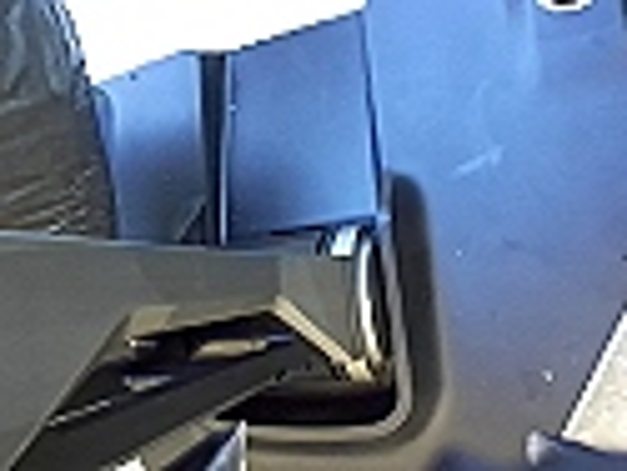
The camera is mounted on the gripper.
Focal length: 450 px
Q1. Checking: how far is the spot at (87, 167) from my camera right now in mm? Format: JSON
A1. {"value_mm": 310}

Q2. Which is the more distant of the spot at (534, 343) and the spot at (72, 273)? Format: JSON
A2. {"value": "spot at (534, 343)"}

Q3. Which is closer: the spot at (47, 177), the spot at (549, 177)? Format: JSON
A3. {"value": "spot at (47, 177)"}

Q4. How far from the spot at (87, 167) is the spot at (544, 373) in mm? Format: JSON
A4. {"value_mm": 367}

